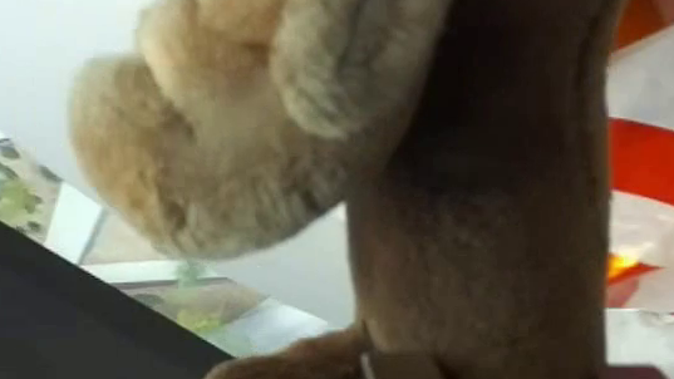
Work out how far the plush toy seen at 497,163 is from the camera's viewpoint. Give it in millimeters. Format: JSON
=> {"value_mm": 120}
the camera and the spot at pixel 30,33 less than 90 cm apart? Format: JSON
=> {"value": true}
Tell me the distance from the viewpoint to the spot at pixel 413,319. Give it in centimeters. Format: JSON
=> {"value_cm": 12.8}
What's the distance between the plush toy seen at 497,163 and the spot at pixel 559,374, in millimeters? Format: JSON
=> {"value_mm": 31}
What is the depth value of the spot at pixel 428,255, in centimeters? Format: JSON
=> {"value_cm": 12.5}
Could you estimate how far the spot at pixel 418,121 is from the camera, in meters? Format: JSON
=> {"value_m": 0.121}
